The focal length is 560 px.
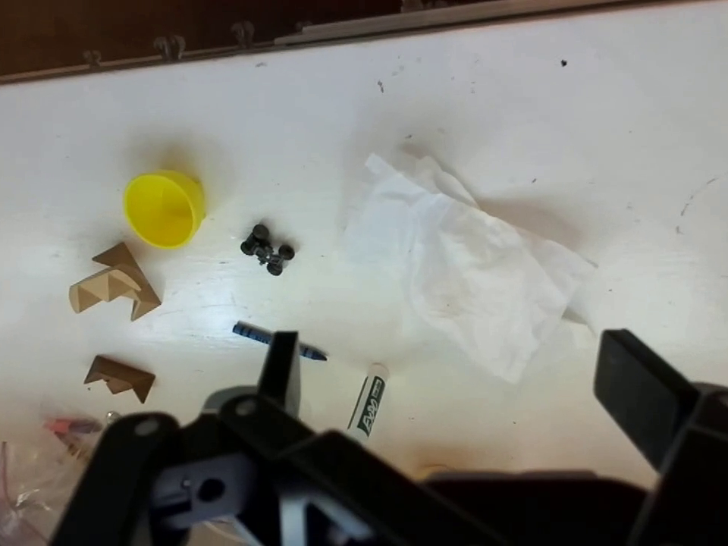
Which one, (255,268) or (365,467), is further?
(255,268)

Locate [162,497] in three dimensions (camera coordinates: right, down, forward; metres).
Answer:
(-0.035, 0.039, 0.095)

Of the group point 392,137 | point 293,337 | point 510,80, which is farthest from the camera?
point 392,137

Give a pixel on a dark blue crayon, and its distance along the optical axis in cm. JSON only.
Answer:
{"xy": [249, 331], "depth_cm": 49.3}

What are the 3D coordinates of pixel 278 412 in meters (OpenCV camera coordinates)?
(-0.018, 0.029, 0.113)

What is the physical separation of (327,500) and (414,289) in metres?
0.359

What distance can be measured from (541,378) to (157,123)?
364 millimetres

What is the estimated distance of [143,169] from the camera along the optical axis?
44.3cm

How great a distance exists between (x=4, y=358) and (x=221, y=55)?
1.378 feet

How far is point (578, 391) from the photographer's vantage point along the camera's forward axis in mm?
455

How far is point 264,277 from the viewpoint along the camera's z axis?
1.532ft

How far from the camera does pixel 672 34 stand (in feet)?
1.083

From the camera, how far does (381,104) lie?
0.382m

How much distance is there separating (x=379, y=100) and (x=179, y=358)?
312 mm

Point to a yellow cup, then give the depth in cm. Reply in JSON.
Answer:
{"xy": [163, 208], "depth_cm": 42.5}

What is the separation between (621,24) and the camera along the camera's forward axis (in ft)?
1.095

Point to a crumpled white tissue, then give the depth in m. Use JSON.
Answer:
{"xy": [472, 273], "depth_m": 0.424}

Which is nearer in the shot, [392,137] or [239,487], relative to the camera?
[239,487]

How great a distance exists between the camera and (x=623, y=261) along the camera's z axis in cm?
39.8

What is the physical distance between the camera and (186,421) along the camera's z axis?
22.35 inches
